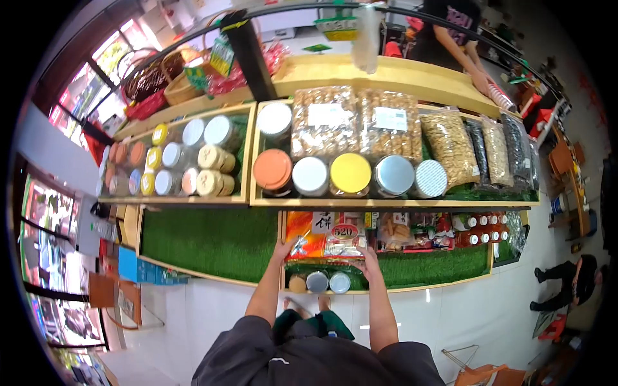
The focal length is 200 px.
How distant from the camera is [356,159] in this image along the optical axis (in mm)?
436

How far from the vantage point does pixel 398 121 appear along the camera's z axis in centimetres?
44.3

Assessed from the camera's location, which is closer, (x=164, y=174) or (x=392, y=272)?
(x=164, y=174)

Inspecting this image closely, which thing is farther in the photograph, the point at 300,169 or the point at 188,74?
the point at 188,74

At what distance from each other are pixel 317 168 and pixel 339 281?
1.789ft

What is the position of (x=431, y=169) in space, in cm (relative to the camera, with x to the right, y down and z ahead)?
(30.6, -8.7, 45.2)

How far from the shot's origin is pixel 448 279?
2.724 feet

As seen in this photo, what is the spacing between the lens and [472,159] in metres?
0.448

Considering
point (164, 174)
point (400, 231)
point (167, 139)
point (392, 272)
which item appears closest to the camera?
point (164, 174)

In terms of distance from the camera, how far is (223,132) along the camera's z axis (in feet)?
1.651

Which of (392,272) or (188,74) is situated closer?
(188,74)

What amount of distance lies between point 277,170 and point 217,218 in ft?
2.350

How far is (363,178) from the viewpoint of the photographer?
0.433 metres

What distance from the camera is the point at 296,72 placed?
0.713 metres

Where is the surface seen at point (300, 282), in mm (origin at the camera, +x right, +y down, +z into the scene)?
(-63, 327, 758)

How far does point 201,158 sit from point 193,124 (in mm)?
182

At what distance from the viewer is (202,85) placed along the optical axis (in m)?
0.542

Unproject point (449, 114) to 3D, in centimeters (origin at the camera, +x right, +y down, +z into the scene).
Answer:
(41.6, -27.4, 46.6)

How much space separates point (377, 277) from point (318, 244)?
255 millimetres

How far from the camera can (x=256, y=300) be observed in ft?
1.429

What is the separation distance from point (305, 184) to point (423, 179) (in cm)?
30.0

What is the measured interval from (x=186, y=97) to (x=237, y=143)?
425 millimetres

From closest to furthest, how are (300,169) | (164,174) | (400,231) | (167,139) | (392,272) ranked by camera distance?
(300,169) < (164,174) < (167,139) < (400,231) < (392,272)
